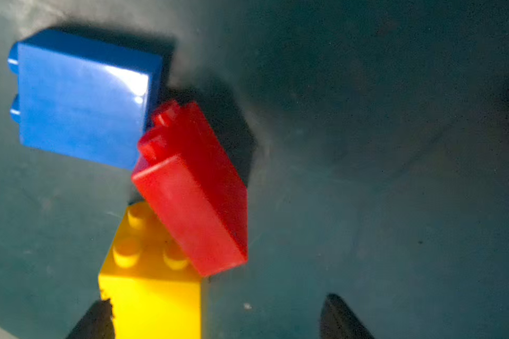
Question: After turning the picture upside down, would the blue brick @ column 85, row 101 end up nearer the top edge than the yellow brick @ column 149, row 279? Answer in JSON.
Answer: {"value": "no"}

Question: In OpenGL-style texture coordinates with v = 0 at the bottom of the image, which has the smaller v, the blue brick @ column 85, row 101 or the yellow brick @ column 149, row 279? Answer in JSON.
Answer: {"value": "the yellow brick"}

